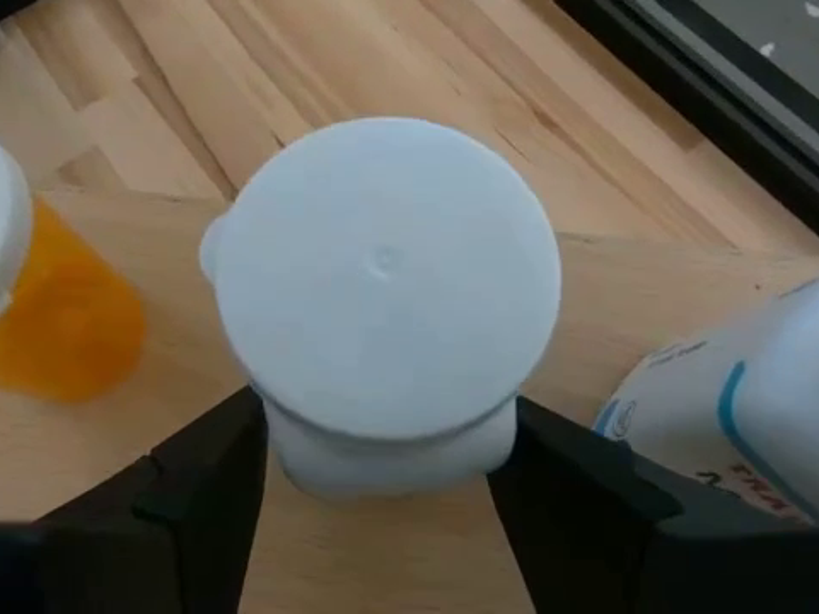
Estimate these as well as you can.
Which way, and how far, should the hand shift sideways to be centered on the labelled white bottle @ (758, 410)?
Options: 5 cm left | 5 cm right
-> 5 cm right
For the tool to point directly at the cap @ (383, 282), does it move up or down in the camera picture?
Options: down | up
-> up
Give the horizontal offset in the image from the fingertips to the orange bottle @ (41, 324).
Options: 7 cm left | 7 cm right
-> 7 cm left
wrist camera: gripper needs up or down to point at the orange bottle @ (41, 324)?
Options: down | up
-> up
